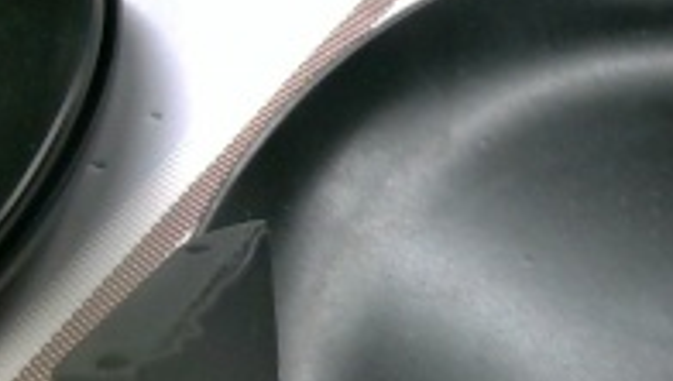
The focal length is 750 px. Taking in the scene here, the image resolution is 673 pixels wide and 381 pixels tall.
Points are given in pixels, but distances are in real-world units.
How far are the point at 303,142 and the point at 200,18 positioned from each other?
98mm

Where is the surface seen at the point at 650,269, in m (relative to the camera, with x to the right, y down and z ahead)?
(0.068, 0.017, 0.152)

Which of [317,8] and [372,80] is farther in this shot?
[317,8]

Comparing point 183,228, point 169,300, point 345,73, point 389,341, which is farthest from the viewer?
point 183,228

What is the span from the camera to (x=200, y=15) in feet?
0.870

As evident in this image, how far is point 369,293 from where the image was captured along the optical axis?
173 millimetres

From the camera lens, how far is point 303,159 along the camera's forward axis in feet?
0.610

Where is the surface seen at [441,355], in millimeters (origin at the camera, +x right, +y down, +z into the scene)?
(23, 36, 160)

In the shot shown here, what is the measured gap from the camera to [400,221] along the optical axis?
7.10 inches

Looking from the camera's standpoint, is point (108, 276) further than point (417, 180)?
Yes

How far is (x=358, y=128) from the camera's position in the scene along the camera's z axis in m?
0.189

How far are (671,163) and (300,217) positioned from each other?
0.088 m

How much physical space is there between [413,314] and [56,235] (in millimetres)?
119

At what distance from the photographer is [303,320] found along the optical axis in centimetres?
17.2

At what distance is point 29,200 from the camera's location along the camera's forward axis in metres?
0.195

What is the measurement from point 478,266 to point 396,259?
0.020 meters

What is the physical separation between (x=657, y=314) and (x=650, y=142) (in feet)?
0.141

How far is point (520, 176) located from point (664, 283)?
43 millimetres

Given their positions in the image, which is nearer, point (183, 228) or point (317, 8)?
point (183, 228)

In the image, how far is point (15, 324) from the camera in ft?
0.723

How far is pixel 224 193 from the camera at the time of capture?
7.09 inches

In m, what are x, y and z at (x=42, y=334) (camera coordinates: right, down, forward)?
(-0.077, 0.039, 0.215)

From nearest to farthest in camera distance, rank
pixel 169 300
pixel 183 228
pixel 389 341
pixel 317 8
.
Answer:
pixel 169 300
pixel 389 341
pixel 183 228
pixel 317 8
